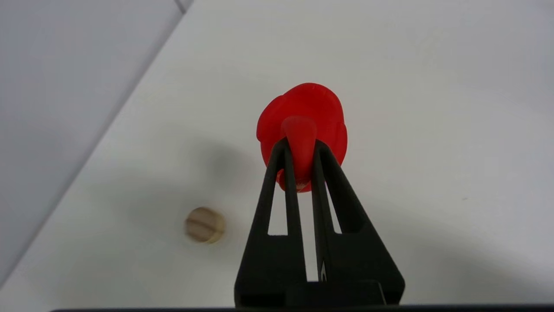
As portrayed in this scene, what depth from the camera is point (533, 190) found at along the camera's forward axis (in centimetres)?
24.1

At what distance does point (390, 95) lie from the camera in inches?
11.51

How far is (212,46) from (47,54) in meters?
0.169

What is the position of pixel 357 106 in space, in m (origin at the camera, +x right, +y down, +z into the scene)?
(0.080, -0.056, 0.294)

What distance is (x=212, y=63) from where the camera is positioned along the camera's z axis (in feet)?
1.139

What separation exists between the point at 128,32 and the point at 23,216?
0.228m

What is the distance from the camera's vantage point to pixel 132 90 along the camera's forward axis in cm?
35.2

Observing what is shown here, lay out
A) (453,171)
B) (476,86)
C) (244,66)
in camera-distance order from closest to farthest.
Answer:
(453,171), (476,86), (244,66)

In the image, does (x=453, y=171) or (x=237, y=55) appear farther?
(x=237, y=55)

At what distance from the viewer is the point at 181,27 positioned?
14.85 inches

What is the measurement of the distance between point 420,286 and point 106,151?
1.176ft

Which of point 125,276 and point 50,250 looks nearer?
point 125,276

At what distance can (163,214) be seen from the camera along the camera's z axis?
292 millimetres

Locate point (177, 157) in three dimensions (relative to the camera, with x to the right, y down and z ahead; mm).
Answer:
(-116, -3, 311)

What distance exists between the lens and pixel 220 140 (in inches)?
12.19

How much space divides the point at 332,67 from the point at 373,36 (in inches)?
2.44

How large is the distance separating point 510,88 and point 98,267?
453 mm

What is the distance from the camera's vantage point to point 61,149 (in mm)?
299

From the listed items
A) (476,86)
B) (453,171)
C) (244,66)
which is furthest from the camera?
(244,66)

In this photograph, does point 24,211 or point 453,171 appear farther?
point 24,211

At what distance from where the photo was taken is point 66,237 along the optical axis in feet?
0.987

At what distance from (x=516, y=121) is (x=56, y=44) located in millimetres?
442

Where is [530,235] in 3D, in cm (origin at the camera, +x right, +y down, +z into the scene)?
(20.8, 6.3, 23.0)
